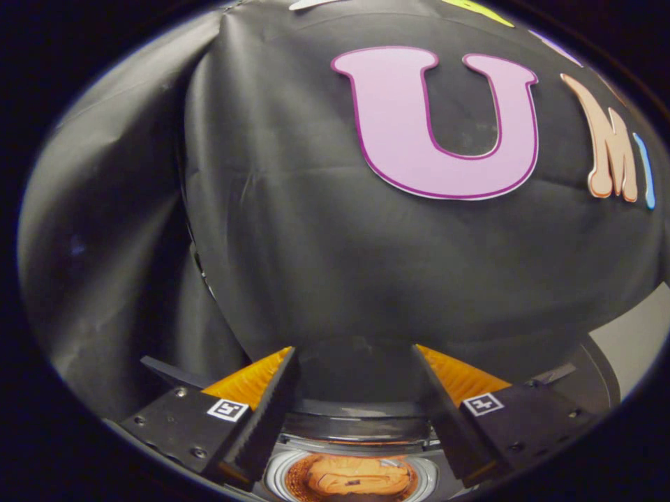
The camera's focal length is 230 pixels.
Please verify whether the lens is less than 7 in from the surface at <397, 238>. (yes/no)
Answer:
no
Could you estimate how far the surface at <295, 169> is from the camera in inches?
Answer:
The camera is separated from the surface at <295, 169> by 11.6 in.
Camera-to-surface at <292, 319> range in inches?
Answer:
From the viewpoint of this photo, the surface at <292, 319> is 15.5 in away.
How far is the surface at <516, 275> from where the picture was taken in inches?
Answer:
Relative to the camera, the surface at <516, 275> sits at a depth of 10.9 in.
